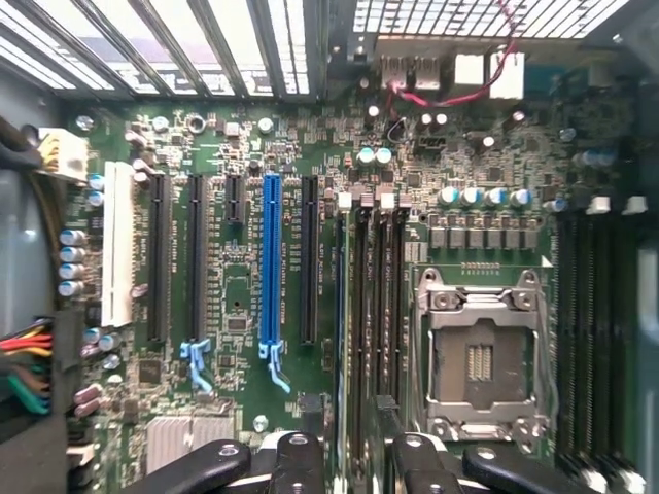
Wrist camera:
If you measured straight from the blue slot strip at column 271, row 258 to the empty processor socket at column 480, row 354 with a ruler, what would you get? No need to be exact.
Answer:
Around 13cm
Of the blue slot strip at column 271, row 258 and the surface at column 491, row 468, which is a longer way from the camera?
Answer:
The blue slot strip at column 271, row 258
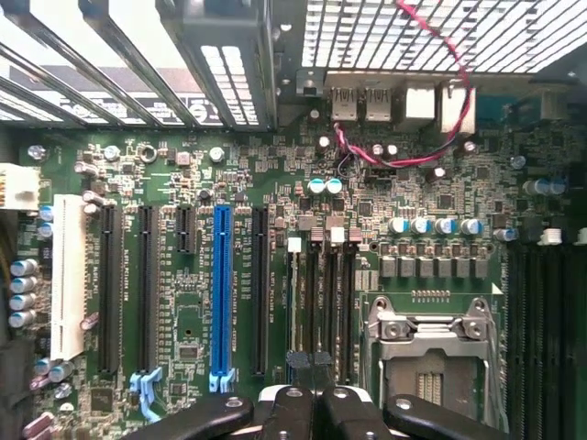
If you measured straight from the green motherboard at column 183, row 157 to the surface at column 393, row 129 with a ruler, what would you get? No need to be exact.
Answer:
Around 12cm
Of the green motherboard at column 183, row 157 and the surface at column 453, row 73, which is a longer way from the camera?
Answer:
The green motherboard at column 183, row 157
